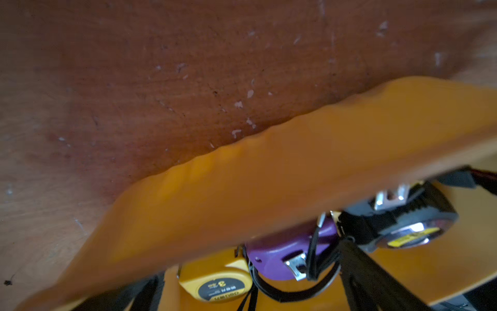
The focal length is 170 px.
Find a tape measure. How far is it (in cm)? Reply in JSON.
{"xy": [214, 277], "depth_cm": 14.0}
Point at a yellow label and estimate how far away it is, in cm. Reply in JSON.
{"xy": [415, 235], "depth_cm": 11.7}
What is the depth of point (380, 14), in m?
0.084
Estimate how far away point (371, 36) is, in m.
0.088
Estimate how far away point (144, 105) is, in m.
0.090
